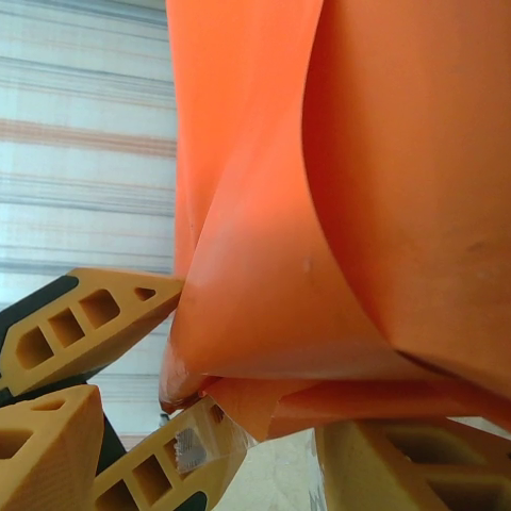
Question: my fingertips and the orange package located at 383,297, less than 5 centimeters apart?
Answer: no

